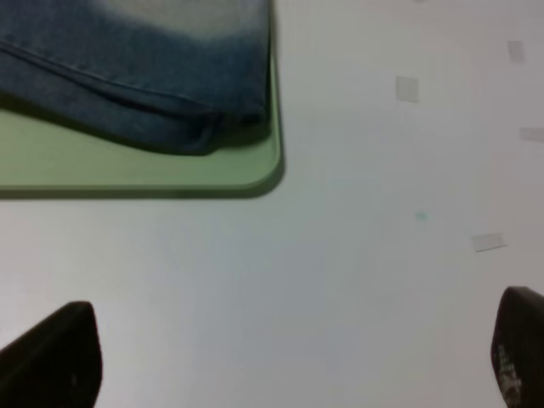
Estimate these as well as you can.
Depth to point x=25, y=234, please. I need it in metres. 0.352 m
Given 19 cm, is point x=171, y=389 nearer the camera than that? no
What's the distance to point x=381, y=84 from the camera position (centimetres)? 45.4 cm
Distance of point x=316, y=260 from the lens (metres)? 0.368 m
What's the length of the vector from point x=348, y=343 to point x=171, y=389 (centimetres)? 11.6 cm
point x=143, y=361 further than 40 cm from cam no
